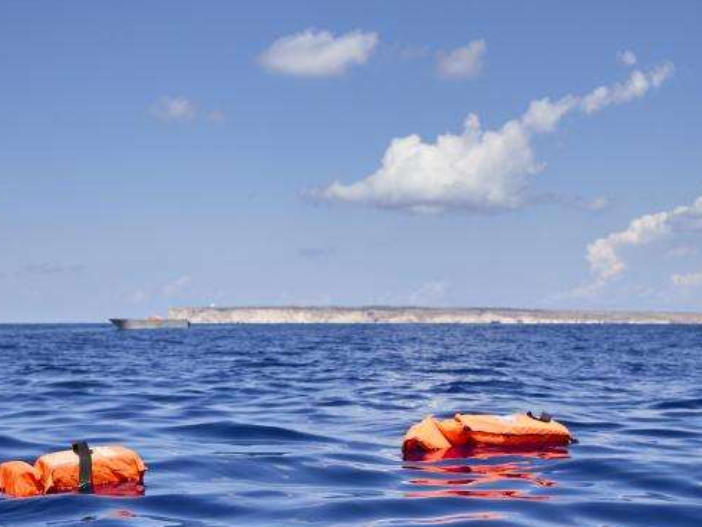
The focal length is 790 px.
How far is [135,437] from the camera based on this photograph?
12.6 metres

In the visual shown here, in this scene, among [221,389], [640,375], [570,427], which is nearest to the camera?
[570,427]

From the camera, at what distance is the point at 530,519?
7103mm

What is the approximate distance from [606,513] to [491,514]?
1117mm

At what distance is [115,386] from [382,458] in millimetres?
14755

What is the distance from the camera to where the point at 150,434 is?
42.3 ft

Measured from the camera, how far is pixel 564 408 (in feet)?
56.5

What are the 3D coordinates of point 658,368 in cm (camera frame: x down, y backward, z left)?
(455, -3316, -1303)

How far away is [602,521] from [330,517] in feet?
8.21

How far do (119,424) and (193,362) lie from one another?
2501 cm

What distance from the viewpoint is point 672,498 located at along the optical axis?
8.06 m

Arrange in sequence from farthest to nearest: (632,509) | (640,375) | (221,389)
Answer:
(640,375)
(221,389)
(632,509)

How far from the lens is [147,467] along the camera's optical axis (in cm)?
976

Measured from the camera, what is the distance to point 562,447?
11.2 metres

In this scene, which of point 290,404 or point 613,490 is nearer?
point 613,490

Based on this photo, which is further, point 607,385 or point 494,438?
point 607,385

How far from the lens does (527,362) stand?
38557mm

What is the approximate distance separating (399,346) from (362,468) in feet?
169

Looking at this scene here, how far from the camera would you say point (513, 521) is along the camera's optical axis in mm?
7005

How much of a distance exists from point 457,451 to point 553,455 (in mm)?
1337

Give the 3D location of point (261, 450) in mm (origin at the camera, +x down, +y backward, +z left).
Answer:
(2721, -11239, 1275)

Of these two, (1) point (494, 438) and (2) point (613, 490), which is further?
(1) point (494, 438)

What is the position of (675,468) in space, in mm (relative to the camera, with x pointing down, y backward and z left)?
(2629, -9795, -4120)
